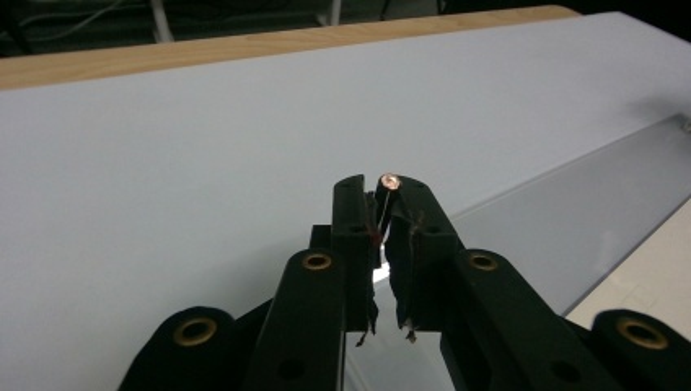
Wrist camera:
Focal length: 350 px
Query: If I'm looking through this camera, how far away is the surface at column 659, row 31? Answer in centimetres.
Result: 43.8 centimetres
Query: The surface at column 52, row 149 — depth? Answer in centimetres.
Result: 17.4 centimetres
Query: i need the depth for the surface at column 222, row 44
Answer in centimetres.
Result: 30.2 centimetres
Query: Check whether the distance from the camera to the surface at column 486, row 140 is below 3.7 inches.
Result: no
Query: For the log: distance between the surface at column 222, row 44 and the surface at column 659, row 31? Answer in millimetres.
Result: 521 millimetres
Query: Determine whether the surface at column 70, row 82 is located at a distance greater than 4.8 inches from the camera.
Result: yes
